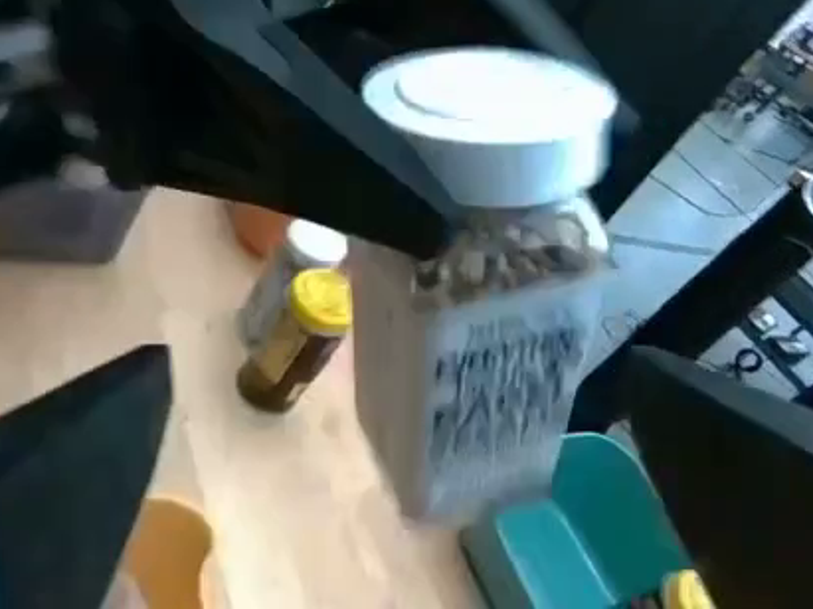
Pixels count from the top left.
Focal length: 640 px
[request] Of the left or right border of the picture, which does the teal bin at (578, 550) sit away from?
A. right
B. left
[reply] B
[request] Pushing the teal bin at (578, 550) leftward: does that bring it nearer the image centre?
A. yes
B. no
[reply] A
